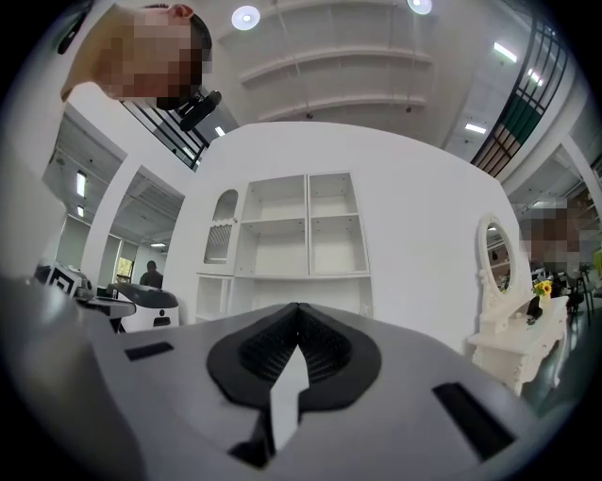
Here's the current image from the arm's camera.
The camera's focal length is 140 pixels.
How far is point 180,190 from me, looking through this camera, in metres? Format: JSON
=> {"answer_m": 1.699}
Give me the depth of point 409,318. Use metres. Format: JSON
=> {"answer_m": 0.671}
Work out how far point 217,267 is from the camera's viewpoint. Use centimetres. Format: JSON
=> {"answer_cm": 75.4}
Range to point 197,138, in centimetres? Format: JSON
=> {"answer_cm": 204.2}
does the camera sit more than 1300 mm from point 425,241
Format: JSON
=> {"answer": false}
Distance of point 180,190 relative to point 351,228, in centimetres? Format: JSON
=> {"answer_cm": 238.2}
